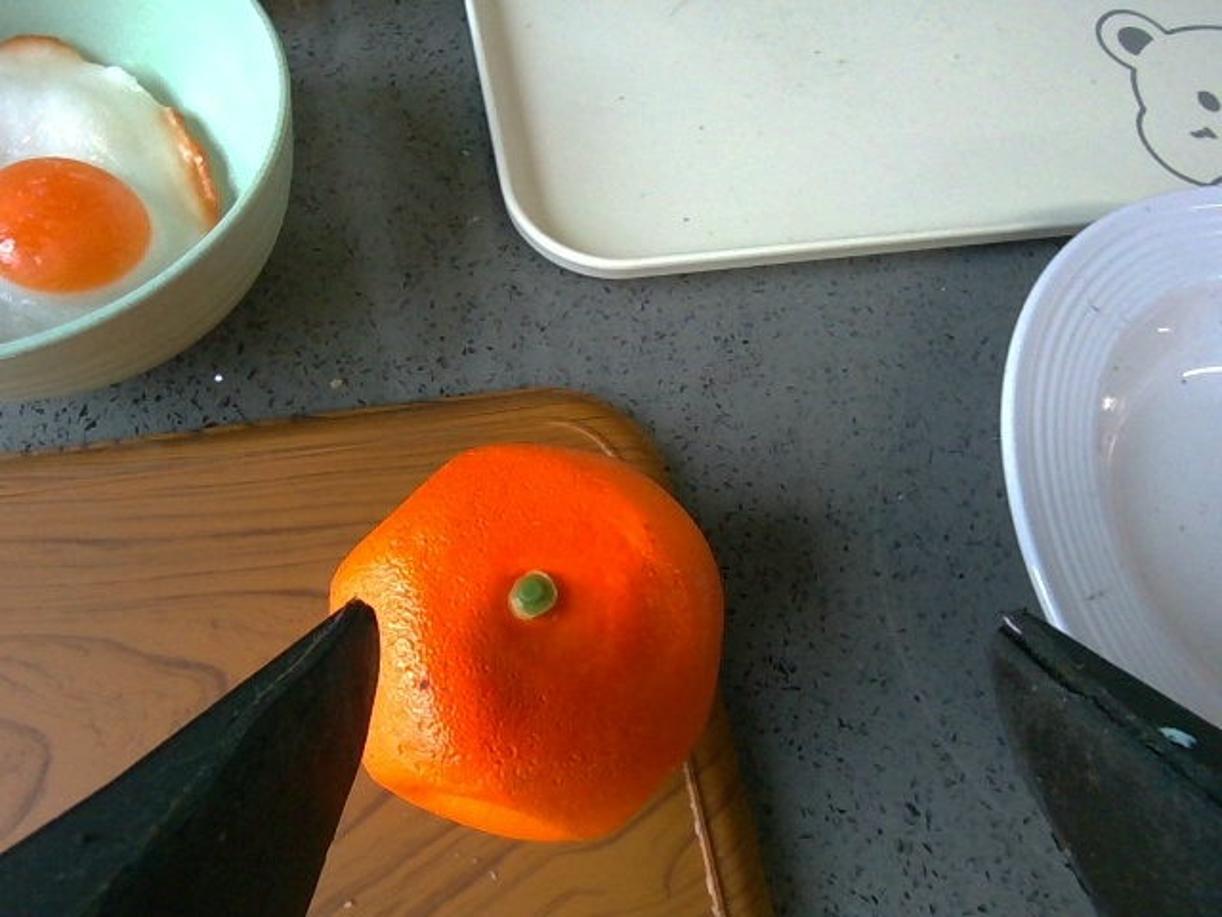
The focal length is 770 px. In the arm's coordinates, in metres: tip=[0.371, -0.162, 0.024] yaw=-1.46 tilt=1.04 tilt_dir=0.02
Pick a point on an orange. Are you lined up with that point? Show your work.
Orange: at (541, 583)
Spot straight below the gripper: (638, 673)
Error right in the image ≈ -0.017 m
Error up in the image ≈ 0.013 m
Image right, in the arm's axes = (cos(yaw), sin(yaw)) = (cos(-1.46), sin(-1.46)) = (0.111, -0.994)
Image up, in the arm's axes = (-sin(yaw), cos(yaw)) = (0.994, 0.111)
Move = error right * image right + error up * image up = -0.017 * (0.111, -0.994) + 0.013 * (0.994, 0.111) = (0.011, 0.018) m
Goal = tip + move = (0.371, -0.162) + (0.011, 0.018) = (0.382, -0.144) m
Length of the move = sqrt(0.011^2 + 0.018^2) = 0.021 m
Lined up (within 0.02 m)? 0.021 >= 0.02, so no
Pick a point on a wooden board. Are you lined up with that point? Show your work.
Wooden board: at (167, 562)
Spot straight below the gripper: (638, 673)
Error right in the image ≈ -0.098 m
Error up in the image ≈ 0.034 m
Image right, in the arm's axes = (cos(yaw), sin(yaw)) = (cos(-1.46), sin(-1.46)) = (0.111, -0.994)
Image up, in the arm's axes = (-sin(yaw), cos(yaw)) = (0.994, 0.111)
Move = error right * image right + error up * image up = -0.098 * (0.111, -0.994) + 0.034 * (0.994, 0.111) = (0.023, 0.101) m
Goal = tip + move = (0.371, -0.162) + (0.023, 0.101) = (0.394, -0.061) m
Length of the move = sqrt(0.023^2 + 0.101^2) = 0.104 m
Lined up (within 0.02 m)? 0.104 >= 0.02, so no
